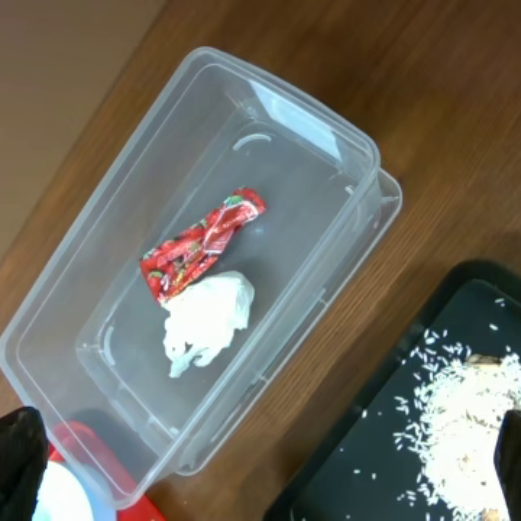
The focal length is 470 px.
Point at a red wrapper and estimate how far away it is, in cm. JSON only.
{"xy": [200, 245], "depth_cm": 43.1}
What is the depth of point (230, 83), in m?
0.392
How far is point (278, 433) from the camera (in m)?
0.398
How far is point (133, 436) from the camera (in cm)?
44.1
